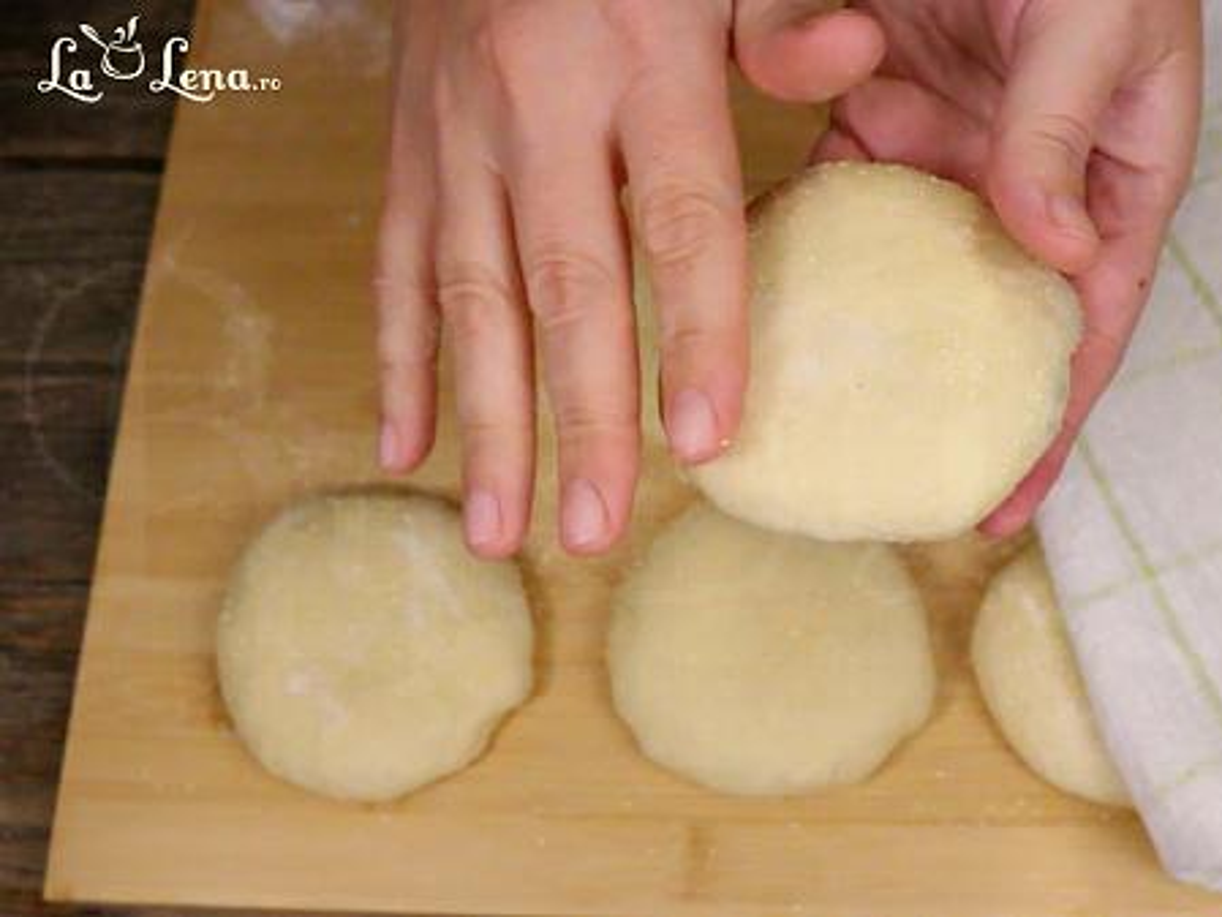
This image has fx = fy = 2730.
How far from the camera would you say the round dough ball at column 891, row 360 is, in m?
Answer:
0.569 meters.
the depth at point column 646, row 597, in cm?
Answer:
I'd estimate 68.4 centimeters.
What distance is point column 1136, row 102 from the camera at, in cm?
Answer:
The camera is 62.2 centimeters from point column 1136, row 102.
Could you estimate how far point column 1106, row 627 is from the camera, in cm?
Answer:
Somewhere near 67.1 centimeters.
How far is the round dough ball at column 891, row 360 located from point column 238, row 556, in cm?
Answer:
It's about 21.5 centimeters.
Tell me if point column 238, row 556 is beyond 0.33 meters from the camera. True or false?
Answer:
True.
